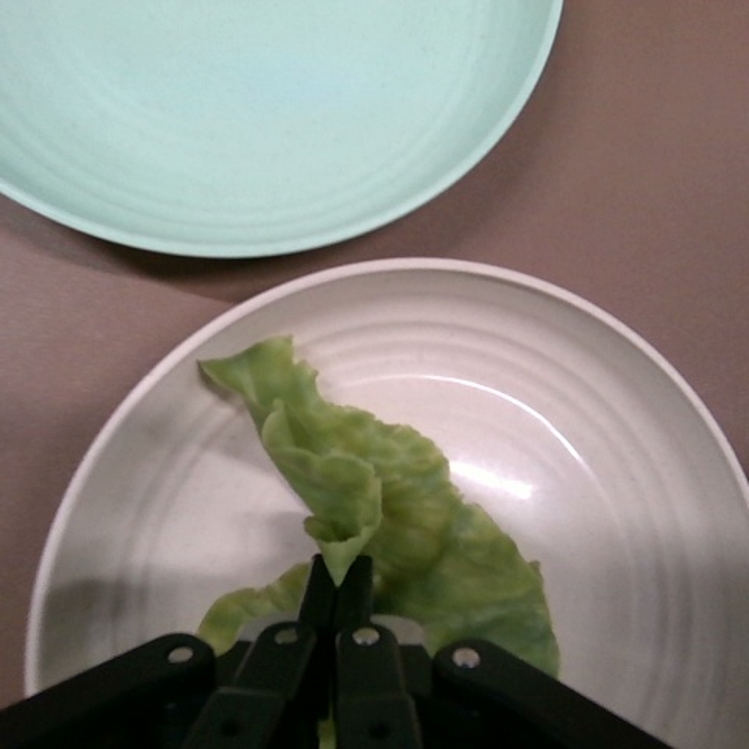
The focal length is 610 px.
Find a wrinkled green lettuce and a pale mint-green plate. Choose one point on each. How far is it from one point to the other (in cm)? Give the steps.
Wrinkled green lettuce: at (379, 495), depth: about 15.7 cm
Pale mint-green plate: at (212, 128), depth: about 17.5 cm
Difference in the image plane: about 11.4 cm
Depth difference = 17.5 - 15.7 = 1.8 cm
Distance = sqrt(difference in the image plane^2 + depth difference^2) = sqrt(11.4^2 + 1.8^2) = 11.5 cm
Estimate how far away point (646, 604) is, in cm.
17.3
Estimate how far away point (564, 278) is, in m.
0.193
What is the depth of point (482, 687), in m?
0.102
